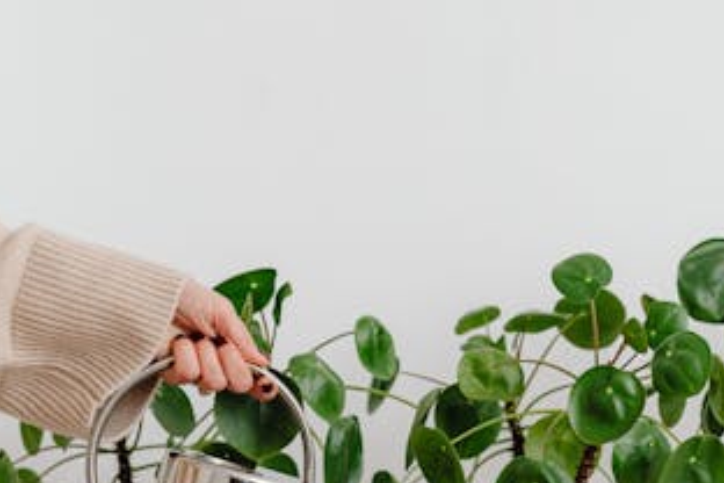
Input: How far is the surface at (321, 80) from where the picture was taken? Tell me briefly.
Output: Depth: 2.41 meters.
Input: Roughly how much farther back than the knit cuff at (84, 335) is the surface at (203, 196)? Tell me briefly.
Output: It's 0.52 meters farther away.
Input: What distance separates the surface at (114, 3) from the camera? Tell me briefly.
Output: That's 2.39 meters.
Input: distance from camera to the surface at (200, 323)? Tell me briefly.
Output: Estimated at 1.90 meters.
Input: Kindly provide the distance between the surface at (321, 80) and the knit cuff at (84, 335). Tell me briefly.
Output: My estimate is 0.62 meters.
